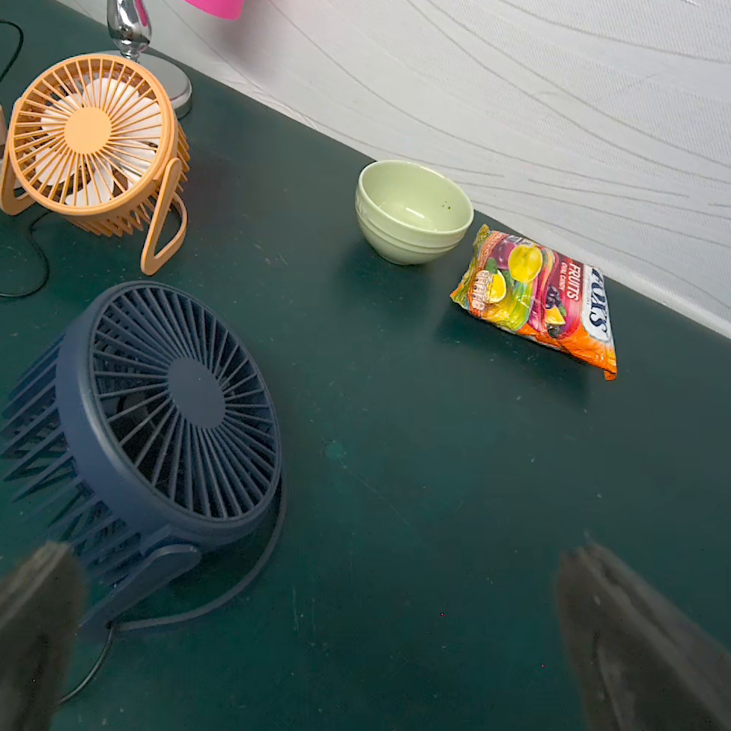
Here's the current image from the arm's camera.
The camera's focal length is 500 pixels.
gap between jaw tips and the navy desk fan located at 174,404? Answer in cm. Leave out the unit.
15.7
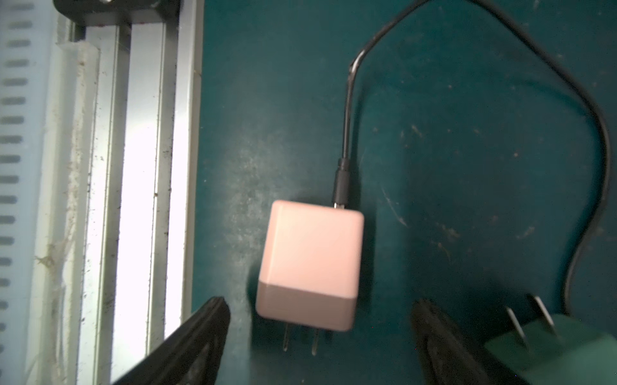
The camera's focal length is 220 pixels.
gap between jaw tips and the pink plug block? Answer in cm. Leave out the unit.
2.4
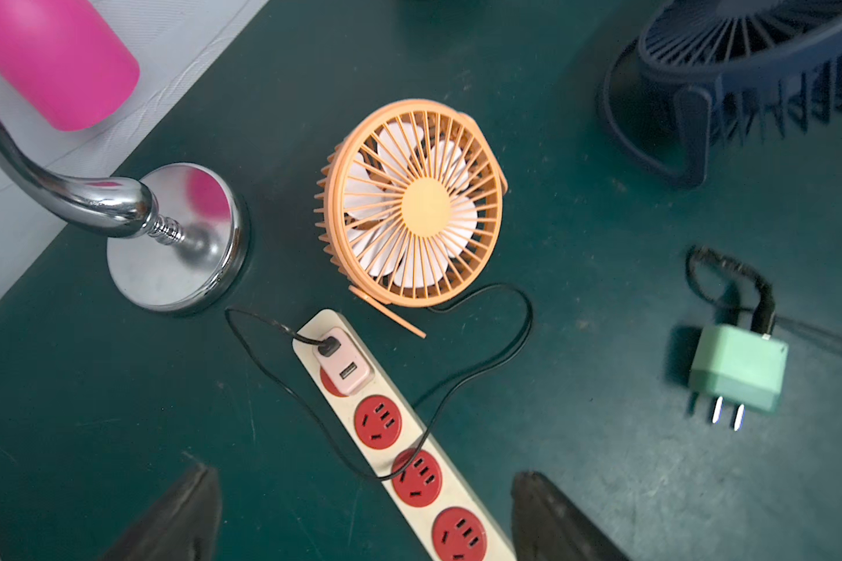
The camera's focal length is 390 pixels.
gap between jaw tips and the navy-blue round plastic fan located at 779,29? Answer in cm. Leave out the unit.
32.3
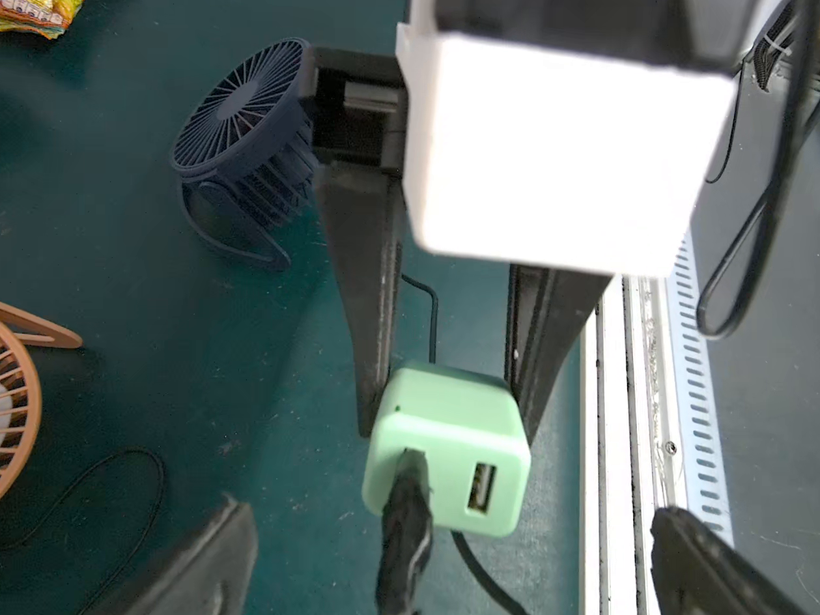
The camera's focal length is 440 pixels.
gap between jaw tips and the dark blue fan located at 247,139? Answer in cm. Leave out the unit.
25.6
